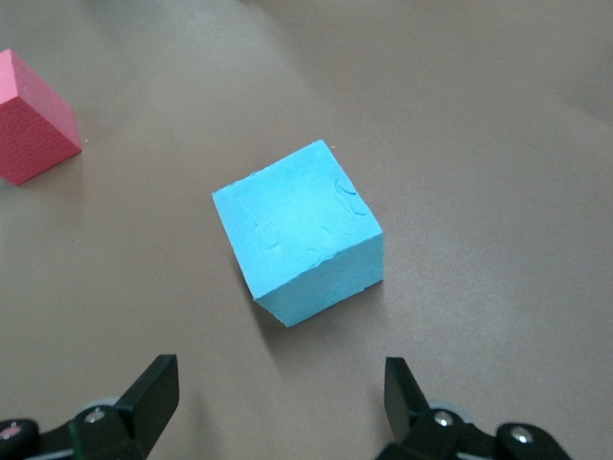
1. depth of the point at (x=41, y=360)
8.7 in
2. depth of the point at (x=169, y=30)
13.7 in
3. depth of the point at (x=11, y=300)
9.6 in
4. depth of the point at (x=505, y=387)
6.8 in
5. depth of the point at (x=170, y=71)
12.6 in
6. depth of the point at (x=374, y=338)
7.6 in
